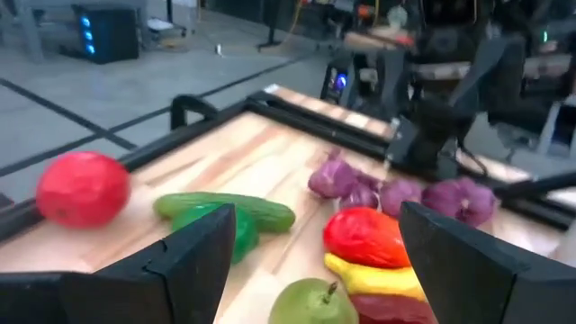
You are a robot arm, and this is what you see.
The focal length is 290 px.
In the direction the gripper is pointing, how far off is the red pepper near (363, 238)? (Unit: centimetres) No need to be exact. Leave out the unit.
17
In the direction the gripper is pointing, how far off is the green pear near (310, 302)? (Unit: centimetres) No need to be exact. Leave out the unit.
7
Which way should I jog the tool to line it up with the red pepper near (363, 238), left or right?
right
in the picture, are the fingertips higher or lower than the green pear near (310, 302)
Higher.
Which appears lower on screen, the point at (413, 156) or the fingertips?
The fingertips.
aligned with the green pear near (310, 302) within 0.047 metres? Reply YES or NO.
NO.
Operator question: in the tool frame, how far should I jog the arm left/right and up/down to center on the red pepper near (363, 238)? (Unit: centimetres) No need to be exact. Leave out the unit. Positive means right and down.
(7, 13)
